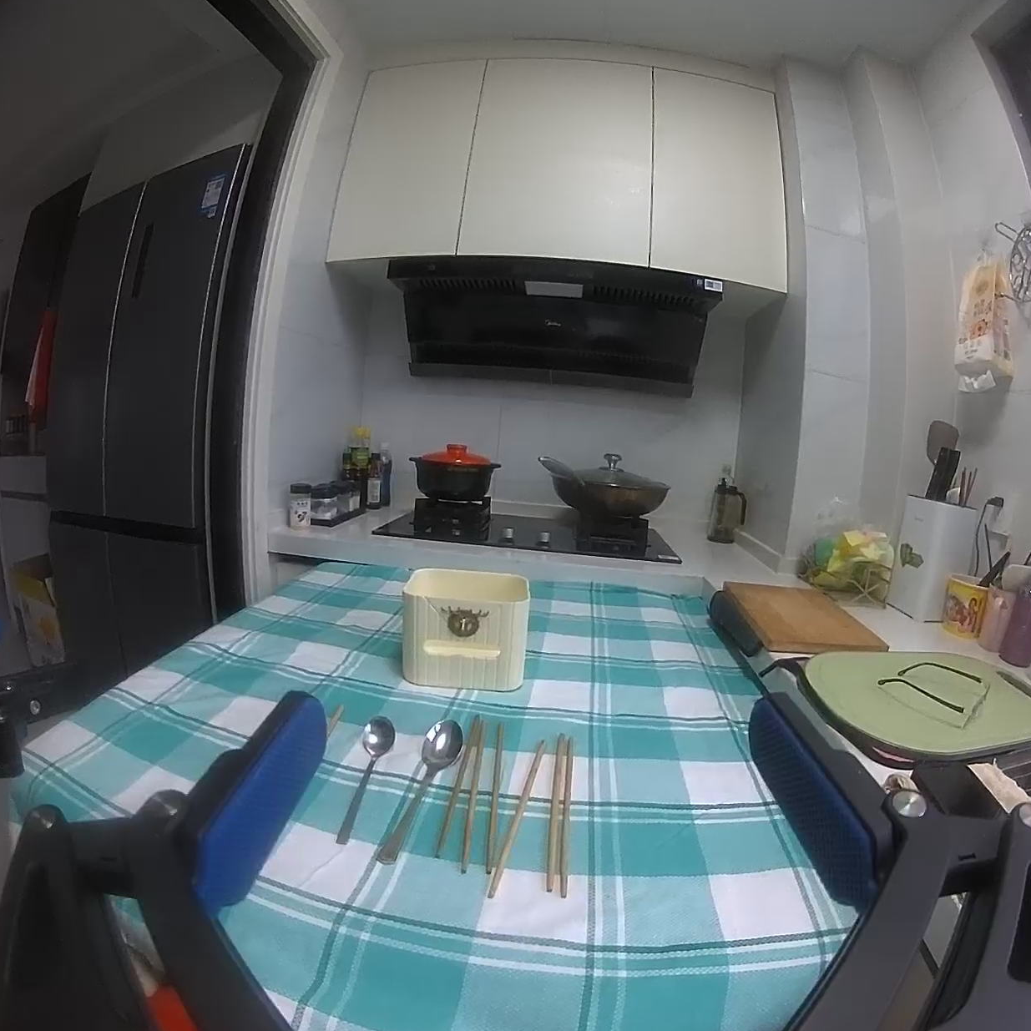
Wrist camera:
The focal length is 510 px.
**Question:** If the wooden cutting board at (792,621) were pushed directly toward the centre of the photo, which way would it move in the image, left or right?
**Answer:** left

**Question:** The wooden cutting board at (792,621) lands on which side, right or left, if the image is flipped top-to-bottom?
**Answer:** right

